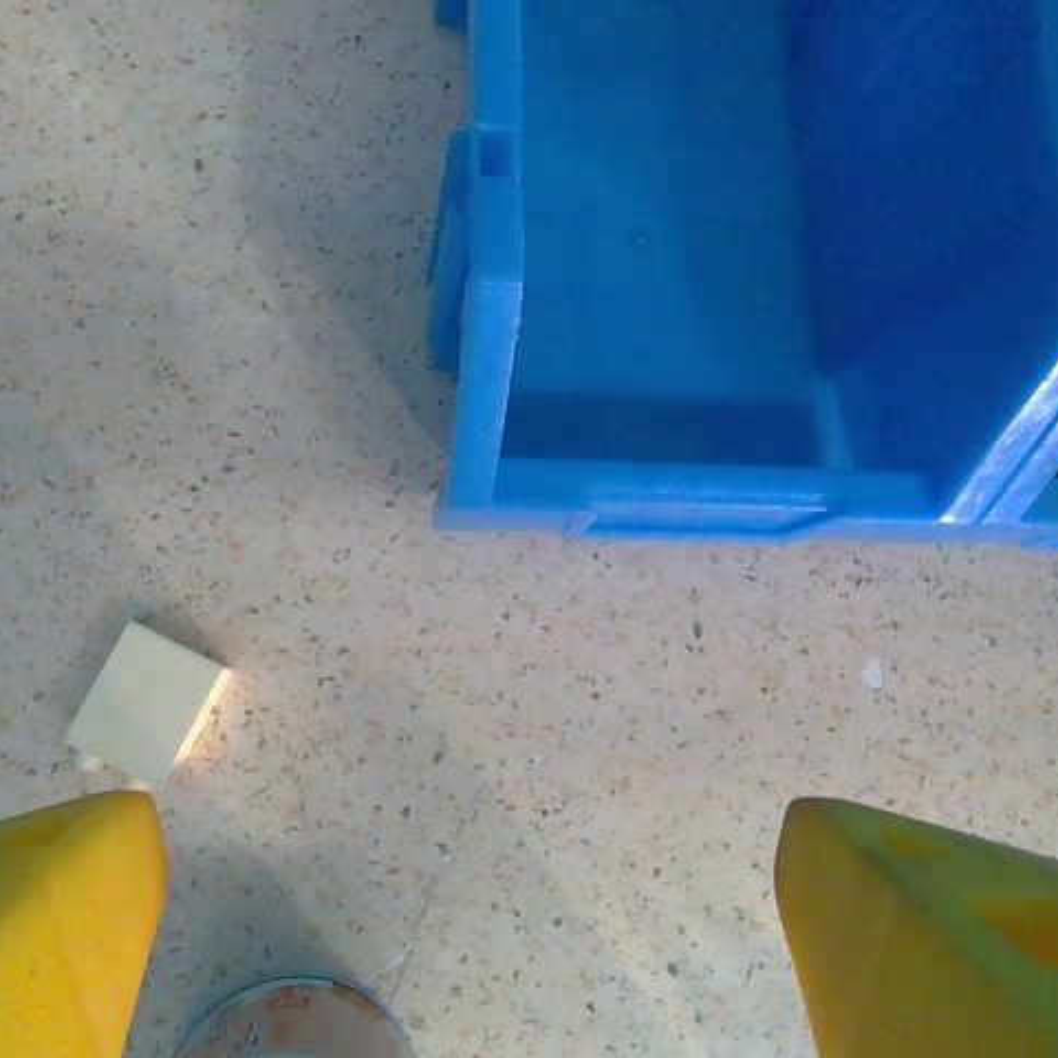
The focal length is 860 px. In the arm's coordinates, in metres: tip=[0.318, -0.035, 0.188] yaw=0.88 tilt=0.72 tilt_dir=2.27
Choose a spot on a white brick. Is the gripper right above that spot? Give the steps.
White brick: pixel (146, 702)
Spot straight below the gripper: (384, 772)
Gap right in the picture ≈ -0.069 m
Gap up in the picture ≈ 0.021 m
Picture right, in the arm's axes = (cos(yaw), sin(yaw)) = (cos(0.88), sin(0.88)) = (0.637, 0.771)
Picture up, in the arm's axes = (-sin(yaw), cos(yaw)) = (-0.771, 0.637)
Move = gap right × picture right + gap up × picture up = -0.069 × (0.637, 0.771) + 0.021 × (-0.771, 0.637) = (-0.060, -0.040) m
New position = tip + move = (0.318, -0.035) + (-0.060, -0.040) = (0.258, -0.075) m
Length of the move = √((-0.060)² + (-0.040)²) = 0.072 m
Lined up (within 0.02 m)? 0.072 ≥ 0.02, so no
